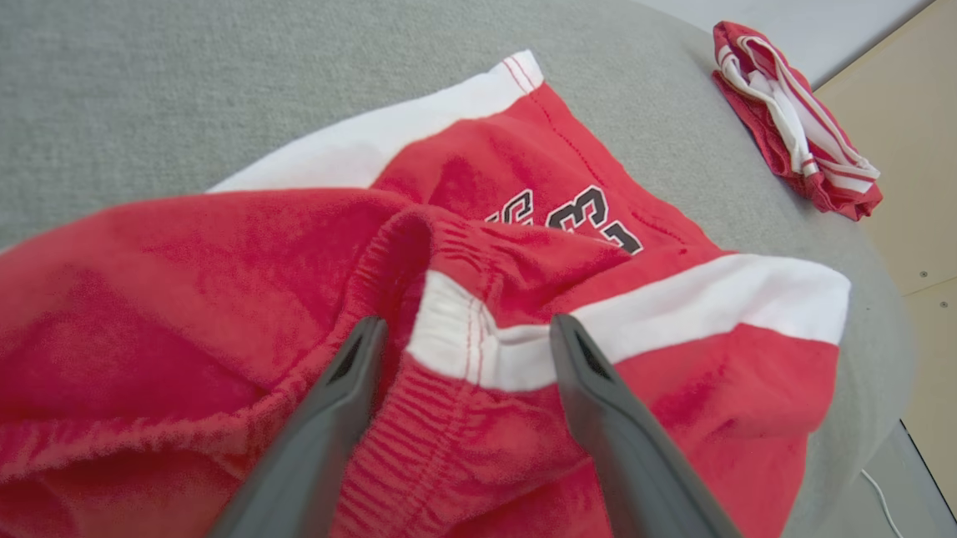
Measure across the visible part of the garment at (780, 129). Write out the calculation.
Real size: about 5.5 cm
Edges: (759, 146), (818, 100)
Apparent size = sqrt((818 - 759)^2 + (146 - 100)^2) = 75 px
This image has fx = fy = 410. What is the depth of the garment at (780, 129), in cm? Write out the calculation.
Distance = focal length * real size / apparent size = 410 * 5.5 / 75 = 30.1 cm
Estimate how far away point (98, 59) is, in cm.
11.9
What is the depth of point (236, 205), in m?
0.097
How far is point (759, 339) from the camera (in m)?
0.127
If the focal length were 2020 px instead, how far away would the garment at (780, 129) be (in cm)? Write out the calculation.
Distance = focal length * real size / apparent size = 2020 * 5.5 / 75 = 148.1 cm
